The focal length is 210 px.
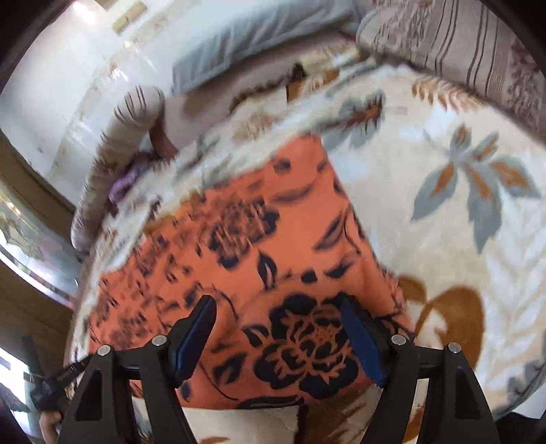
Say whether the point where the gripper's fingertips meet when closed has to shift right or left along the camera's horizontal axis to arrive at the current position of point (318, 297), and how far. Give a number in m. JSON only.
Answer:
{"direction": "right", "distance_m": 0.025}

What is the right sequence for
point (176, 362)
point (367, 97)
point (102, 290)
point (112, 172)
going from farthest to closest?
point (112, 172)
point (102, 290)
point (367, 97)
point (176, 362)

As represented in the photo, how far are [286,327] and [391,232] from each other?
10.1cm

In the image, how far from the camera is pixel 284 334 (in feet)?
0.397

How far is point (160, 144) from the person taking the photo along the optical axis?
0.585 meters

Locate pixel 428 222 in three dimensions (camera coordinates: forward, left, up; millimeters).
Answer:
(127, -113, 14)

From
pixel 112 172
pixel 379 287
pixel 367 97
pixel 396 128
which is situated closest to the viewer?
pixel 379 287

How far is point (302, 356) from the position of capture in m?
0.108

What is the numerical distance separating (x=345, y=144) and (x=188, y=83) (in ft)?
1.557

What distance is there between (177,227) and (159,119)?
1.700 feet

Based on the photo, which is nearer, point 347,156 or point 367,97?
point 347,156

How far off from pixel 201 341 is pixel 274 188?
156mm

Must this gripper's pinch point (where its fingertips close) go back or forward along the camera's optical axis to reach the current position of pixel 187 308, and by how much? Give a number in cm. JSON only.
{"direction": "forward", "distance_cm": 4.0}

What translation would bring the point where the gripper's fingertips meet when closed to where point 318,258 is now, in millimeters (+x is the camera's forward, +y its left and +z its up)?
(10, -27, 25)

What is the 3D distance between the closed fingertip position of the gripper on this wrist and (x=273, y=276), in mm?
23

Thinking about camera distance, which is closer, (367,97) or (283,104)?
(367,97)

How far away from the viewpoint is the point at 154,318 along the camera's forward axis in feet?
0.607

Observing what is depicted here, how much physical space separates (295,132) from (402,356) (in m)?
0.318

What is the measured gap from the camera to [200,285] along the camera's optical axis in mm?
178

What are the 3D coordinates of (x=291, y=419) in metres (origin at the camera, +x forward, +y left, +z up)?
(0.102, -0.010, -0.118)

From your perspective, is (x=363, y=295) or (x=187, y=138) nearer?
(x=363, y=295)

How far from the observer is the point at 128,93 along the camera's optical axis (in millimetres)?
406

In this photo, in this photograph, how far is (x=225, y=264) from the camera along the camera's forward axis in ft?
0.582

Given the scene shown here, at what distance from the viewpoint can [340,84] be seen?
332 mm

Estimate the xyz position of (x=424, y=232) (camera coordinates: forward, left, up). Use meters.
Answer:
(0.125, -0.107, 0.006)

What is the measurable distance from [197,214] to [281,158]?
0.126 m

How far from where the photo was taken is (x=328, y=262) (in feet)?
0.437
